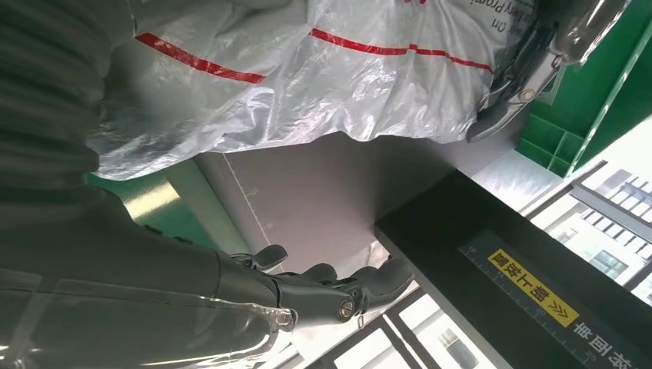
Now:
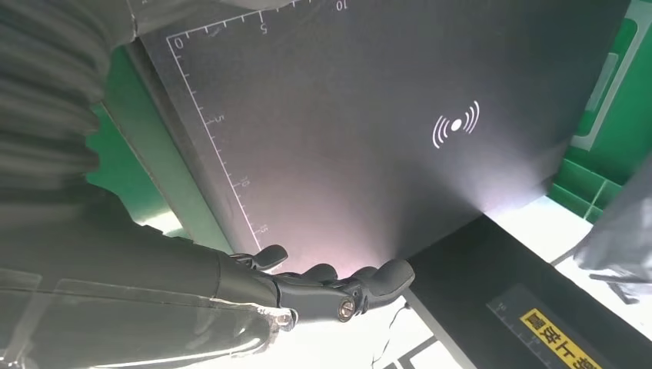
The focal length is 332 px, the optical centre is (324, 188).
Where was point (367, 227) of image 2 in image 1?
[349, 187]
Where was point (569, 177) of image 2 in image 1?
[534, 131]
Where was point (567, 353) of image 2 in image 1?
[525, 283]
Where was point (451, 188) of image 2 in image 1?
[425, 147]
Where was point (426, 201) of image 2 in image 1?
[402, 160]
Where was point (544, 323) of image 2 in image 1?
[508, 260]
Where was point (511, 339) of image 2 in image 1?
[480, 276]
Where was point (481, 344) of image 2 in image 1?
[454, 282]
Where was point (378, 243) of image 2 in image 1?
[361, 201]
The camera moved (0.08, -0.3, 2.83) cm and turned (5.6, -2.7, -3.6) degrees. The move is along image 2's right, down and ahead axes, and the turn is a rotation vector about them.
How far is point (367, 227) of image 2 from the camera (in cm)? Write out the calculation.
Match in image 1: (349, 187)
Lens distortion: small
Corrected for the turn = (349, 187) rotated by (-5.6, 2.7, 3.6) degrees = (364, 222)
Parallax in y = 222 - 227 = -5 px, too small to triangulate
Depth by eye ≈ 33.0 cm
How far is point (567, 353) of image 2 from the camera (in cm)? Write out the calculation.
Match in image 1: (525, 283)
Lens distortion: small
Corrected for the turn = (525, 283) rotated by (-5.6, 2.7, 3.6) degrees = (547, 337)
Parallax in x = 547 - 567 = -20 px
Pixels from centre = 547 - 324 = 223 px
Depth = (focal length * move right - pixels from centre * move ahead) / parallax = (332 * 0.08 - 223 * 2.83) / (-20) = (26.56 - 631.09) / (-20) = -604.53 / (-20) = 30.2 cm
